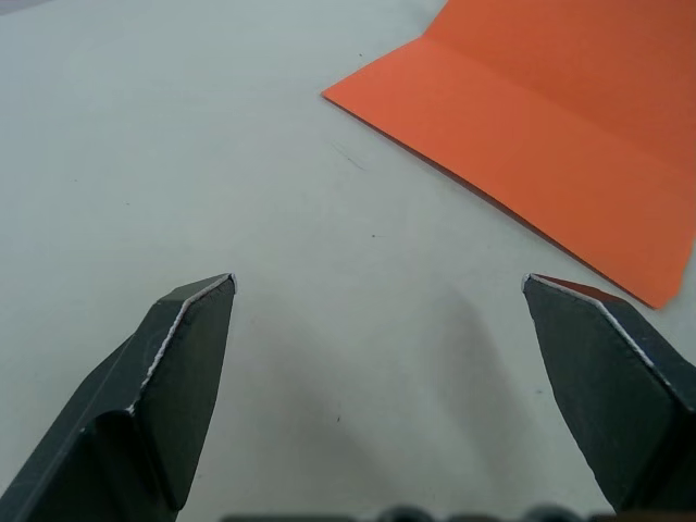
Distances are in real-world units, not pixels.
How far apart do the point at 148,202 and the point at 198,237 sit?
23mm

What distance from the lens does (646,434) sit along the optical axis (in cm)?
6.1

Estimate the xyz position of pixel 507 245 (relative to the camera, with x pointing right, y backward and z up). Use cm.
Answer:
(5.1, -13.7, 0.5)

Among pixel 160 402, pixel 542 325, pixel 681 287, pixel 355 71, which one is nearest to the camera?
pixel 160 402

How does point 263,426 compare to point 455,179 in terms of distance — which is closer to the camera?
point 263,426

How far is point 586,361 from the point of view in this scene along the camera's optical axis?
0.244ft

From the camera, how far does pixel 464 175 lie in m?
0.159

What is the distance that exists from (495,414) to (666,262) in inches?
3.20

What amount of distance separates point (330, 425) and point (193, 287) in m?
0.047

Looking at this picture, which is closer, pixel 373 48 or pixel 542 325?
pixel 542 325

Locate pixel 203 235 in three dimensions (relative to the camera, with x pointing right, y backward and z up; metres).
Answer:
(-0.044, -0.132, 0.008)

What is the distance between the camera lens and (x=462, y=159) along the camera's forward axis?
162 millimetres

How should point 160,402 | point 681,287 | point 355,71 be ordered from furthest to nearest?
point 355,71 > point 681,287 > point 160,402

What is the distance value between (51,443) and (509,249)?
0.407 feet

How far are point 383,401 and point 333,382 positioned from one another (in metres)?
0.014

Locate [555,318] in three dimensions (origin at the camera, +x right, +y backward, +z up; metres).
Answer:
(0.042, -0.087, -0.012)

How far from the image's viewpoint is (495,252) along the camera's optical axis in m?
0.136

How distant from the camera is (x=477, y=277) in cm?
13.0

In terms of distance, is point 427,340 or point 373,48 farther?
point 373,48

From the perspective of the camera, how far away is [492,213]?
146mm

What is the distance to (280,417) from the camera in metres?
0.103

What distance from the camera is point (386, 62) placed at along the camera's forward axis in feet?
0.636
